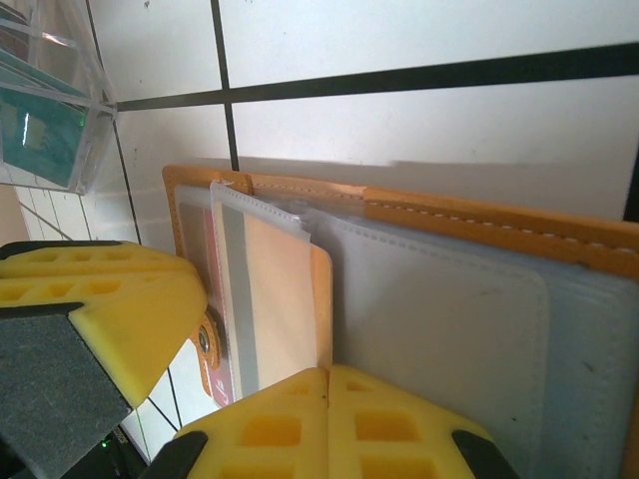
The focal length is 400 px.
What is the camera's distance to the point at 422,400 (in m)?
0.07

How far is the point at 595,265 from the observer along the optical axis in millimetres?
54

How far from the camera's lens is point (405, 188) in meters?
0.08

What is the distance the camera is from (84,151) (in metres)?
0.21

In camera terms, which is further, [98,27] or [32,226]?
[32,226]

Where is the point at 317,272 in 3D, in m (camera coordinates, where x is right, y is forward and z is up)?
(0.000, 0.087, -0.006)

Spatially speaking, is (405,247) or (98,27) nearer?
(405,247)

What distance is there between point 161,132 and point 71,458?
112 mm

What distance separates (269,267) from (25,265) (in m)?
0.09

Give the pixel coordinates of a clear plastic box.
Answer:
(50, 111)

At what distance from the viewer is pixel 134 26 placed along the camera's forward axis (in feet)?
0.47

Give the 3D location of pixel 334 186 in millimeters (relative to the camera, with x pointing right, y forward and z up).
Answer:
(4, 91, 13)

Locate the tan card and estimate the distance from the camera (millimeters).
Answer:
(275,289), 103 millimeters

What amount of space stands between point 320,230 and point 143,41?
0.11 m

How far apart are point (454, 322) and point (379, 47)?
0.174 ft

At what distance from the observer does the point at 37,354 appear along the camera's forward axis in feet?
0.33

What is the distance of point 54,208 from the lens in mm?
339

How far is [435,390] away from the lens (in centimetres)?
7.4

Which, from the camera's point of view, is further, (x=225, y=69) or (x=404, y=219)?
(x=225, y=69)
